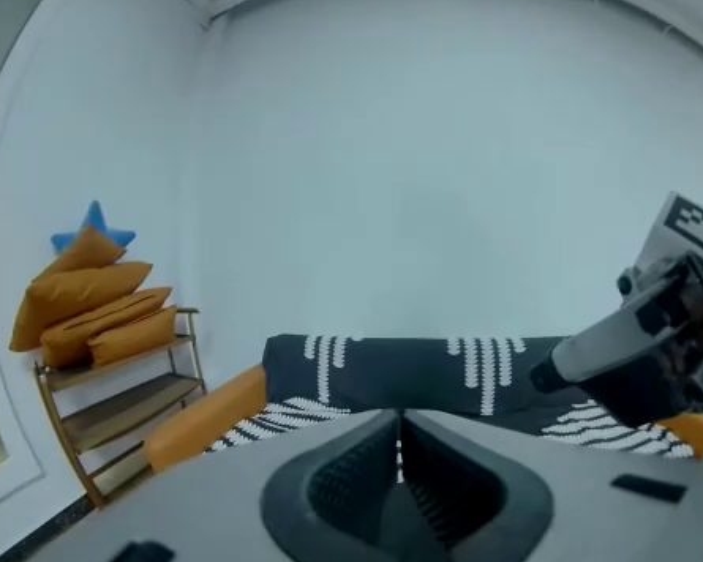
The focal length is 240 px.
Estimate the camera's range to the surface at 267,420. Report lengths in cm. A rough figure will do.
I'd say 83 cm.
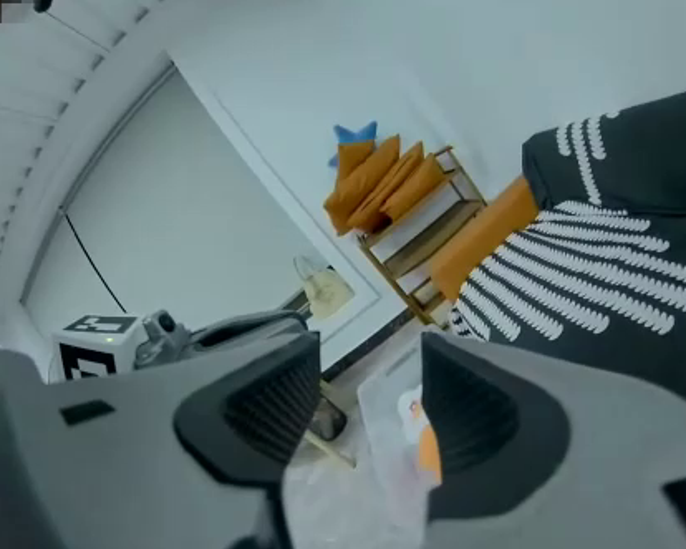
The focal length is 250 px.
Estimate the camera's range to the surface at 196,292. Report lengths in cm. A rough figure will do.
I'd say 184 cm.
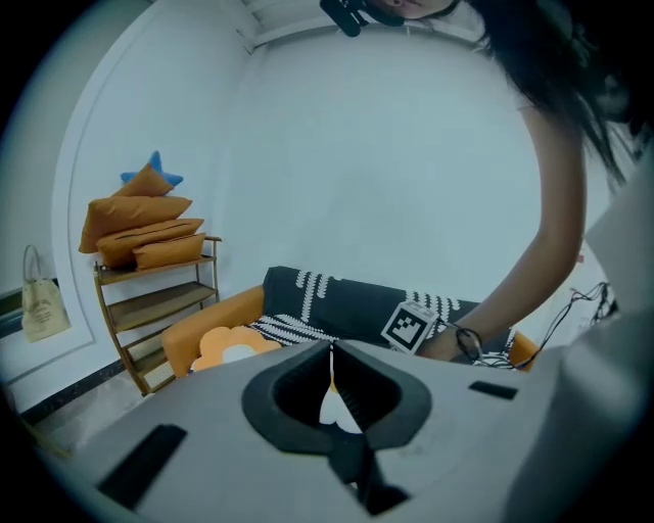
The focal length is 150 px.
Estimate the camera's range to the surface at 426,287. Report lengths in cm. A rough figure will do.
I'd say 76 cm.
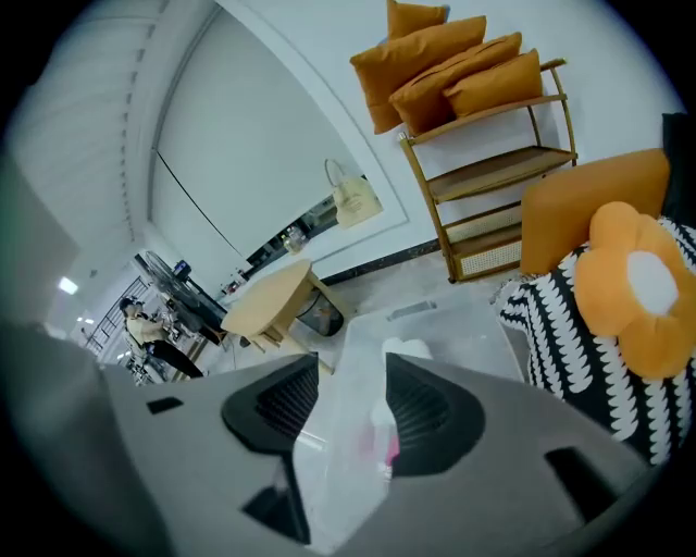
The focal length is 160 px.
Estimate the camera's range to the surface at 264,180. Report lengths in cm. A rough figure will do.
I'd say 109 cm.
